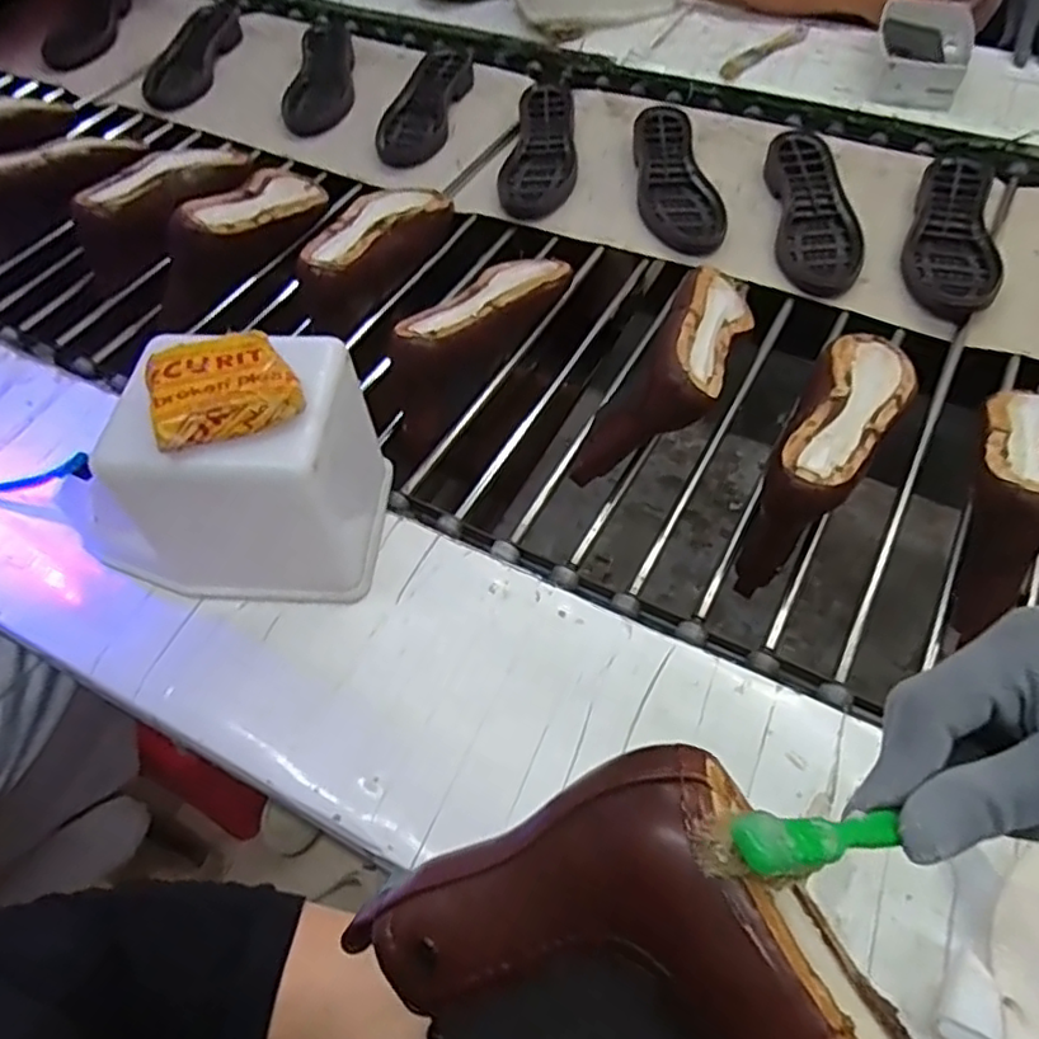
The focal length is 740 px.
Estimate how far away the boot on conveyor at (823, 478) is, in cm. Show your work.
Endpoints: (893, 344), (734, 590)
Real span ≈ 27.0 cm
Apparent span = √((893 − 734)² + (590 − 344)²) = 293 px
Distance from the camera = focal length × real span / apparent span = 740 × 27.0 / 293 = 68.2 cm
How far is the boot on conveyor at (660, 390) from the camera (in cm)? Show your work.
Endpoints: (719, 271), (582, 486)
Real span ≈ 24.5 cm
Apparent span = √((719 − 582)² + (486 − 271)²) = 255 px
Distance from the camera = focal length × real span / apparent span = 740 × 24.5 / 255 = 71.1 cm
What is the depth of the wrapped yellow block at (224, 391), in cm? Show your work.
Endpoints: (148, 408), (298, 378)
Real span ≈ 9.9 cm
Apparent span = √((298 − 148)² + (408 − 378)²) = 153 px
Distance from the camera = focal length × real span / apparent span = 740 × 9.9 / 153 = 47.9 cm
